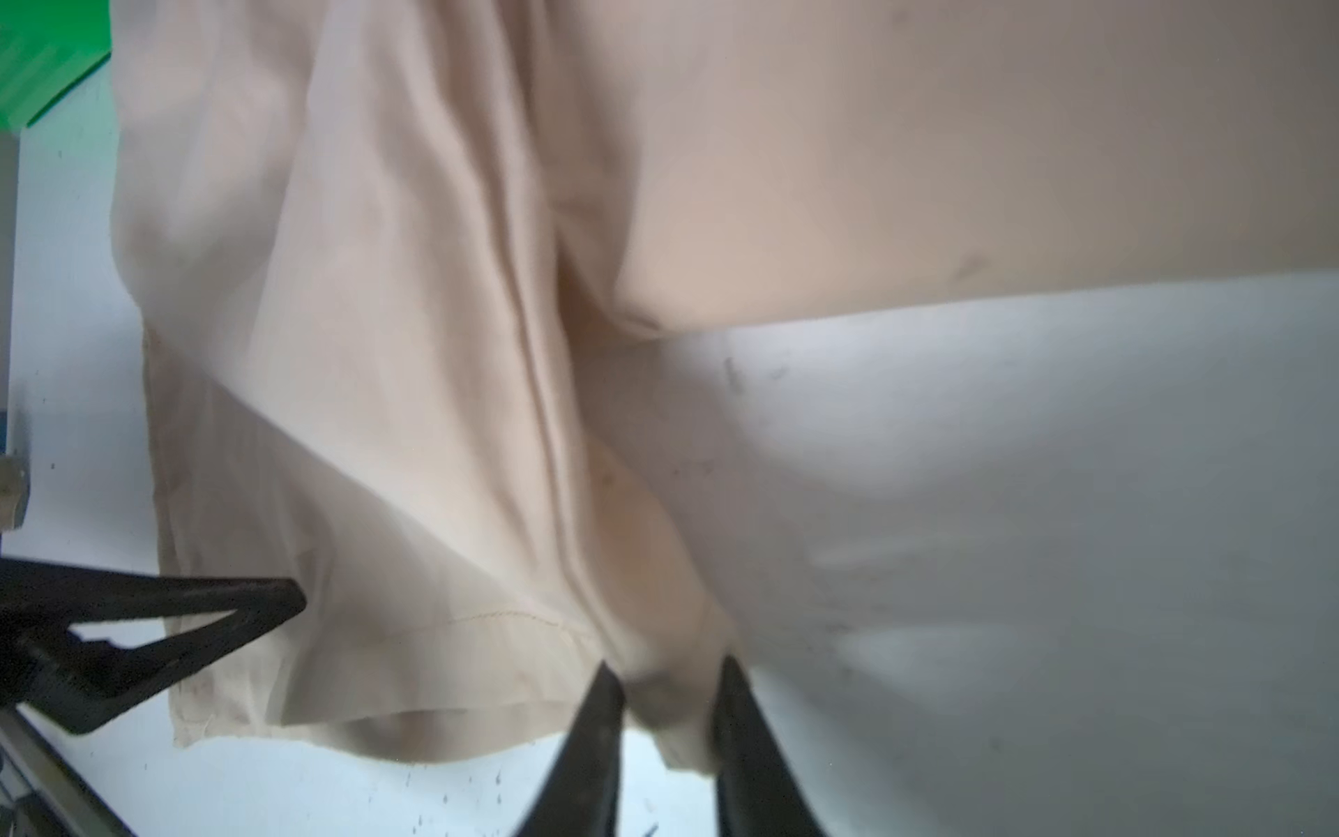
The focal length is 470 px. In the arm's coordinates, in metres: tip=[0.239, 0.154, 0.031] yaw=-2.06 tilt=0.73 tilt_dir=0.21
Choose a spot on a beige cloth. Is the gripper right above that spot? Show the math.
Beige cloth: at (736, 161)
Where the gripper would land: (662, 679)
Gap right in the image ≈ 0.023 m
Gap up in the image ≈ 0.087 m
Image right, in the arm's axes = (cos(yaw), sin(yaw)) = (cos(-2.06), sin(-2.06)) = (-0.470, -0.883)
Image up, in the arm's axes = (-sin(yaw), cos(yaw)) = (0.883, -0.470)
Move = gap right · image right + gap up · image up = 0.023 · (-0.470, -0.883) + 0.087 · (0.883, -0.470) = (0.066, -0.061) m
Target = tip + move = (0.239, 0.154) + (0.066, -0.061) = (0.305, 0.093) m
Length of the move = √(0.066² + (-0.061)²) = 0.090 m
Lined up (within 0.02 m)? 0.090 ≥ 0.02, so no
